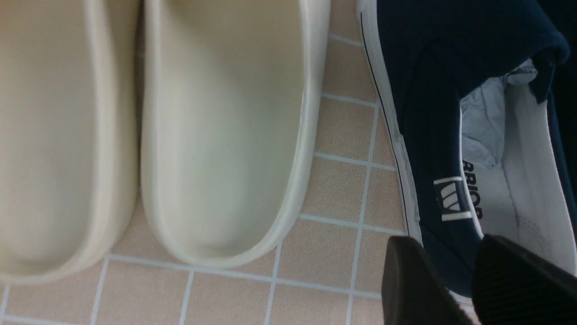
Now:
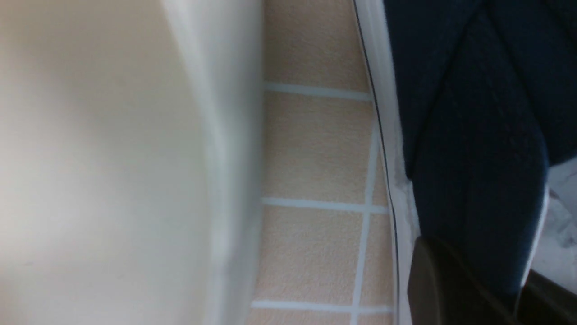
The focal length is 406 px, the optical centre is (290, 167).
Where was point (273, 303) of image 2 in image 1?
[313, 214]
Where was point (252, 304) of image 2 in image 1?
[301, 212]
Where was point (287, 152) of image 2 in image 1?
[328, 128]
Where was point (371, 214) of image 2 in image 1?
[372, 167]
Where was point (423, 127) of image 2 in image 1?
[399, 112]
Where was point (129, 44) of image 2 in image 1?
[263, 61]
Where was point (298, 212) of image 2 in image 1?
[331, 162]
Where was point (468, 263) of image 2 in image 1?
on the gripper
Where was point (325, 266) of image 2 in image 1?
[344, 196]
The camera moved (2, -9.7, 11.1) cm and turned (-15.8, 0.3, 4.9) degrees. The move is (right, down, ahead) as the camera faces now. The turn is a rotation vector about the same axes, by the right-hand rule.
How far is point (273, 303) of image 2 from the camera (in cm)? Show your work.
Match in image 1: (313, 214)
Lens distortion: small
Without the rotation = (313, 214) rotated by (15.8, -0.3, -4.9) degrees = (310, 99)
Disparity in y = 99 − 303 = -204 px
Pixels from centre = 99 − 167 = -68 px
Depth = (focal length × move down − pixels from centre × move ahead) ÷ disparity = (406 × (-9.7) − (-68) × 11.1) ÷ (-204) = (-3938.2 − (-754.8)) ÷ (-204) = -3183.4 ÷ (-204) = 15.6 cm
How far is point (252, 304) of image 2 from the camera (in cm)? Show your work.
Match in image 1: (301, 212)
Lens distortion: small
Without the rotation = (301, 212) rotated by (15.8, -0.3, -4.9) degrees = (298, 98)
Disparity in y = 98 − 304 = -206 px
Pixels from centre = 98 − 167 = -69 px
Depth = (focal length × move down − pixels from centre × move ahead) ÷ disparity = (406 × (-9.7) − (-69) × 11.1) ÷ (-206) = (-3938.2 − (-765.9)) ÷ (-206) = -3172.3 ÷ (-206) = 15.4 cm
